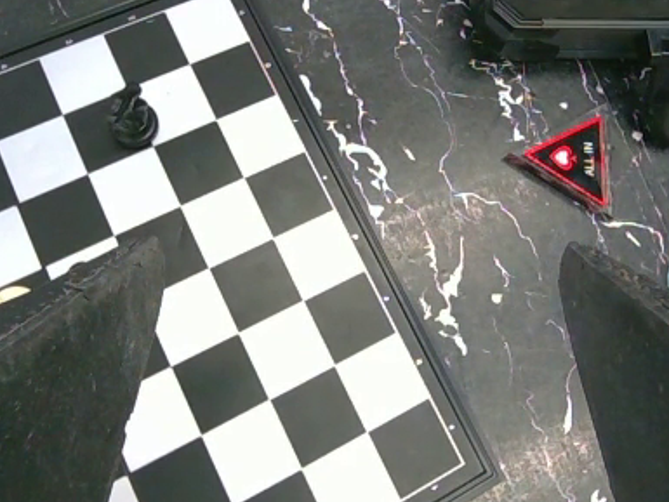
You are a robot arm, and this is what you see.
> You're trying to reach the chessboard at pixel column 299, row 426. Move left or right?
left
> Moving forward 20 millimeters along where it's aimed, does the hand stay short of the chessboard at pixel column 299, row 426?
yes
